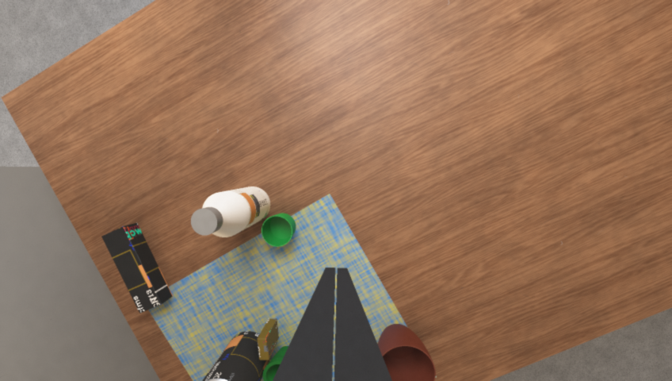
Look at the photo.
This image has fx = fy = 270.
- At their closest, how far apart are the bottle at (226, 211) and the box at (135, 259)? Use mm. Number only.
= 167
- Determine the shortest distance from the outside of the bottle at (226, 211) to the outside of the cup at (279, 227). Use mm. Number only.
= 8
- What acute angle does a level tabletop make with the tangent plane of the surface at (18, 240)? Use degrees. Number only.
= 90
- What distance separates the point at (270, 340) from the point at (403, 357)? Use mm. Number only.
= 215
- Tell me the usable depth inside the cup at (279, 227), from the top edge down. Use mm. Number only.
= 32
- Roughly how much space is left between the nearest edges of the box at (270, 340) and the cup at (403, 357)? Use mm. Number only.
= 157
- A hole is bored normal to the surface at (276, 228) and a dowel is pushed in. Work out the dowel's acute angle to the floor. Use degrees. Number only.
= 90
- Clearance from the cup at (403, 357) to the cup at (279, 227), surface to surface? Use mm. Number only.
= 201
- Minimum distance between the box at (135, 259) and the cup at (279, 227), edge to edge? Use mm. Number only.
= 203
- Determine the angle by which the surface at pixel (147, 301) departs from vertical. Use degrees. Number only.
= 90
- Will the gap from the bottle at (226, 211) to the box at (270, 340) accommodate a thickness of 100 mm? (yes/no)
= yes
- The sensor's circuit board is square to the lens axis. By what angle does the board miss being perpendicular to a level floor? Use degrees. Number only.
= 84
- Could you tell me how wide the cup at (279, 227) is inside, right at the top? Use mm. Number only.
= 45
